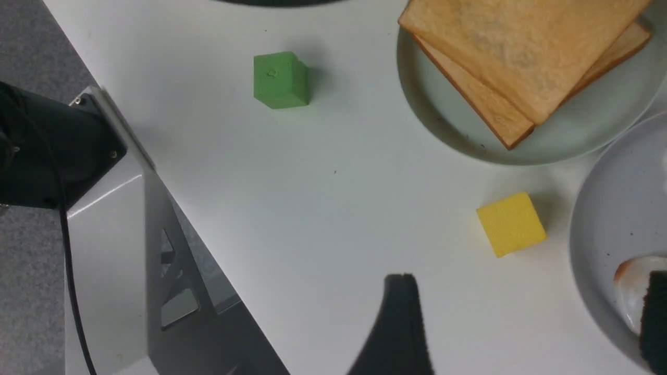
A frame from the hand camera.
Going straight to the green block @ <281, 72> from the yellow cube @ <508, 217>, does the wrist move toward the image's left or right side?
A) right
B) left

B

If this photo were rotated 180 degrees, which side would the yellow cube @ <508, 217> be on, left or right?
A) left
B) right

A

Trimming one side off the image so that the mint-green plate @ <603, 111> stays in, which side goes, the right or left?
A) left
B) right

A

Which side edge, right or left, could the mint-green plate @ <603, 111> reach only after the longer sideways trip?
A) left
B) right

A

